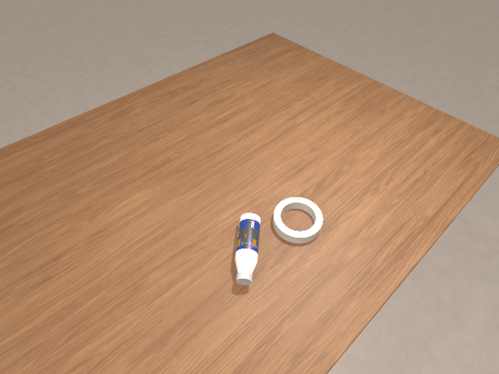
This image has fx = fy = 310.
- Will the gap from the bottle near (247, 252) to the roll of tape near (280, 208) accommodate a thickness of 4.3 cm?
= No.
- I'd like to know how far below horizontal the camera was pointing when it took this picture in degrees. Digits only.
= 50
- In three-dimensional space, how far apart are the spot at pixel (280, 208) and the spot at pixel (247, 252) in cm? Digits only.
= 14.1
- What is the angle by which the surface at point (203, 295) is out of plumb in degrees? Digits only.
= 90
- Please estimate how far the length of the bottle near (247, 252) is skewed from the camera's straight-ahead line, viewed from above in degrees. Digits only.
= 5
